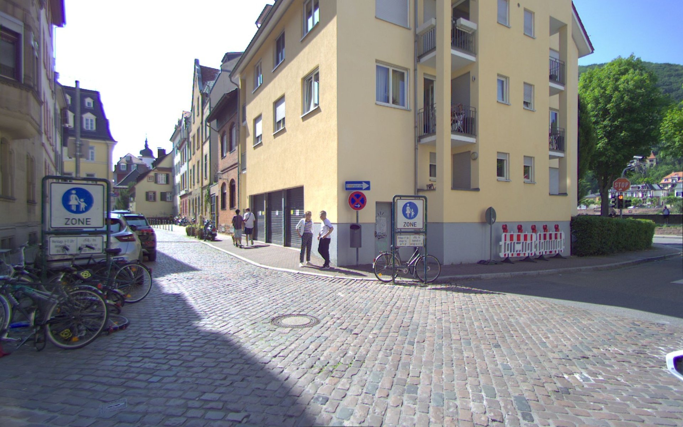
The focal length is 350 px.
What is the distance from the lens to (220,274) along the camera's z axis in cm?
876

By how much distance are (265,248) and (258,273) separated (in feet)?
17.0

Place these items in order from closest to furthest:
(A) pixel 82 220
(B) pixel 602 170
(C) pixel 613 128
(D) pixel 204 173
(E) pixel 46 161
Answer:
(A) pixel 82 220, (E) pixel 46 161, (D) pixel 204 173, (C) pixel 613 128, (B) pixel 602 170

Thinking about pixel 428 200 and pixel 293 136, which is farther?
pixel 293 136

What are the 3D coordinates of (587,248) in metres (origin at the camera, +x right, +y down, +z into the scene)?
(10.45, 1.32, 15.07)

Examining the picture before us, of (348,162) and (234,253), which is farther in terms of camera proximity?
(234,253)

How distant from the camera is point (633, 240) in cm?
1884

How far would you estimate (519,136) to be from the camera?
44.7 feet

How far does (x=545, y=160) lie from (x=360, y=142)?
8.50 metres

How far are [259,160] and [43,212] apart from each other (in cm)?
1231

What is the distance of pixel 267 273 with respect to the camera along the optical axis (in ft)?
29.8

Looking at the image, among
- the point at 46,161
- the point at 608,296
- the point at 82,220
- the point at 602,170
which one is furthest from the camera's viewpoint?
the point at 602,170

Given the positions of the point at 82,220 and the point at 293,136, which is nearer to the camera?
the point at 82,220

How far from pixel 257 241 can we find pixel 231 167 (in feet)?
24.7

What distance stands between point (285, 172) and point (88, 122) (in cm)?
3606

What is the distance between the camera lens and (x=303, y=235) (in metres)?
10.8

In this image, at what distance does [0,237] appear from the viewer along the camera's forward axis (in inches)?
460

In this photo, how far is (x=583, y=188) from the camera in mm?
24484

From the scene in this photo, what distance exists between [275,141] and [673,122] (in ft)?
118

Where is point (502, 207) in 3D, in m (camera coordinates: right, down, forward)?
(5.92, -0.29, 13.12)

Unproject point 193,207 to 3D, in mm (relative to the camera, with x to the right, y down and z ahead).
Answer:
(-16494, -943, 38299)

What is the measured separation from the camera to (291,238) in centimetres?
1469

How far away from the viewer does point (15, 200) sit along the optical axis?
43.6 ft
